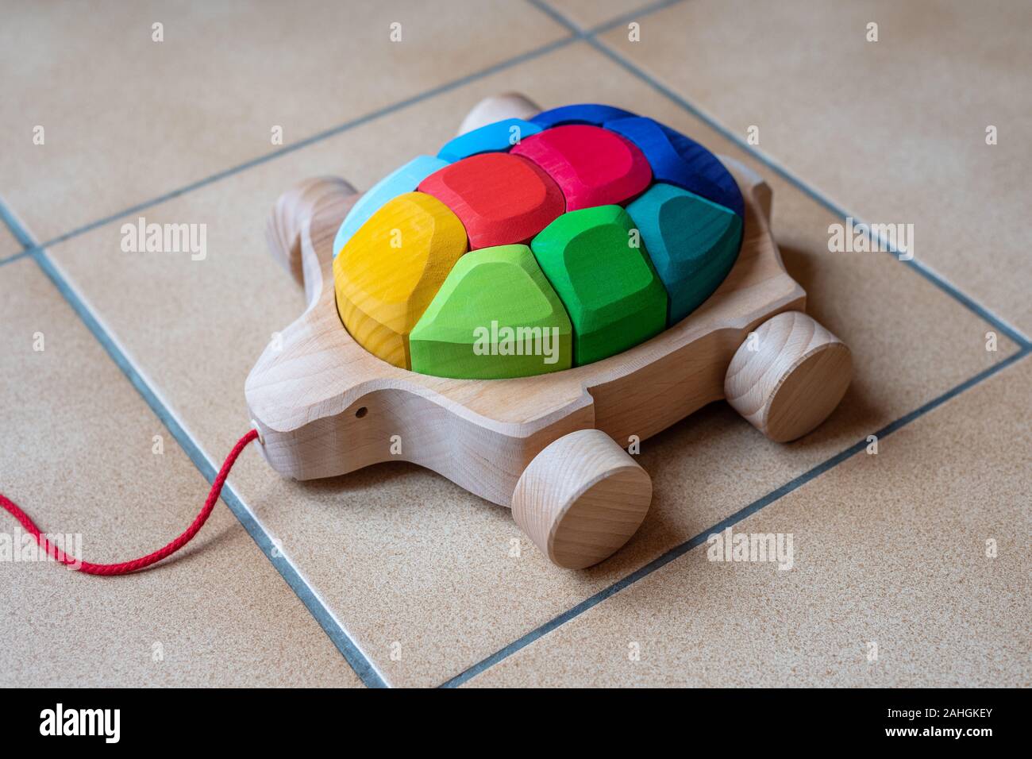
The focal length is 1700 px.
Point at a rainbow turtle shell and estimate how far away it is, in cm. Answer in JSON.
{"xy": [535, 244], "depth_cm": 64.7}
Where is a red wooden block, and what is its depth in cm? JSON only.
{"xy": [496, 198], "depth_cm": 65.6}
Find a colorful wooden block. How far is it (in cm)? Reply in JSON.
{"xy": [395, 271], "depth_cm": 64.4}
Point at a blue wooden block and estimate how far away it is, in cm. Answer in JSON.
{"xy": [687, 244], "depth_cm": 65.8}
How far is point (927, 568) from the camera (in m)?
0.645
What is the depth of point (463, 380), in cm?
64.0
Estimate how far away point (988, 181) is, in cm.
81.5
